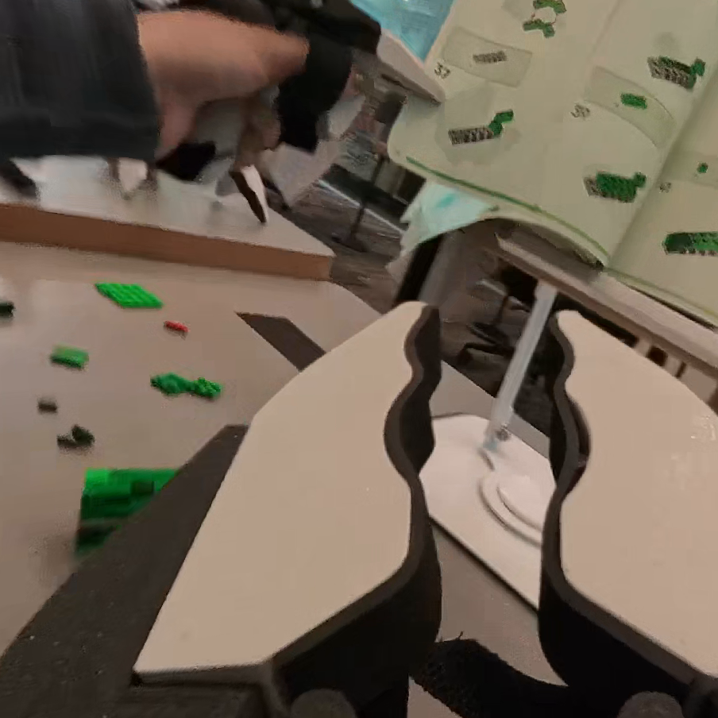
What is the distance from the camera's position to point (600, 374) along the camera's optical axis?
99 mm

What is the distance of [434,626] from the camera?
0.080 meters

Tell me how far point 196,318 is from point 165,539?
0.463 meters

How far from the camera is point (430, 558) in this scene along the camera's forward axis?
0.078 m

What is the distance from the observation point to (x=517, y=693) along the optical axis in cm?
24.8

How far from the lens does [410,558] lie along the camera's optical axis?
7.3 cm

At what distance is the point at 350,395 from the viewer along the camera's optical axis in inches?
4.03

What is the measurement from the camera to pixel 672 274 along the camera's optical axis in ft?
1.066

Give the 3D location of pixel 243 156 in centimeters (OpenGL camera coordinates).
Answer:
(-5.7, 10.6, -36.0)

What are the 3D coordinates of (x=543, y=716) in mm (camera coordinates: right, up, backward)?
(71, -136, -233)

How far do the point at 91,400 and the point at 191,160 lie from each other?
0.465 feet

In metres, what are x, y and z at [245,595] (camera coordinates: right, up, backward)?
(-0.011, -0.026, -0.073)

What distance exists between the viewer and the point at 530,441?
1.735ft

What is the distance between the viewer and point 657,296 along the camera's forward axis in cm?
32.5
